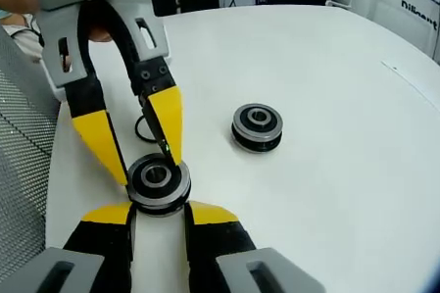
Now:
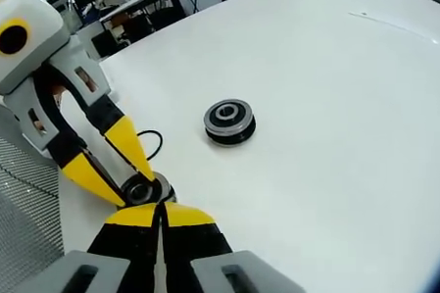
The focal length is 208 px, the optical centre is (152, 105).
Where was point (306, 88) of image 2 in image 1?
[331, 118]
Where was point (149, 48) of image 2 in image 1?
[182, 26]
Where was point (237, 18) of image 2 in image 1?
[274, 25]
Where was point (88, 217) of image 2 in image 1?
[82, 187]
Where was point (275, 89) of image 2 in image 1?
[303, 109]
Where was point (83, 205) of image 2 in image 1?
[80, 172]
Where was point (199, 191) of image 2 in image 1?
[213, 190]
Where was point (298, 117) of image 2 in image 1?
[320, 144]
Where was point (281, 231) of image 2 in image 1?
[285, 252]
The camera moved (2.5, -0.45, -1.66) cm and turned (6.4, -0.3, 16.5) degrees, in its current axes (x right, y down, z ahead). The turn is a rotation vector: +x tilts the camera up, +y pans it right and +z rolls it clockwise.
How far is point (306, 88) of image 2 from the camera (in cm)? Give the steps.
Same point in image 1: (331, 118)
Lens distortion: too large to triangulate
Depth by eye ≈ 16.8 cm
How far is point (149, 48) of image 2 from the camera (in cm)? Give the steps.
Same point in image 1: (182, 26)
Lens distortion: too large to triangulate
Depth by eye ≈ 48.9 cm
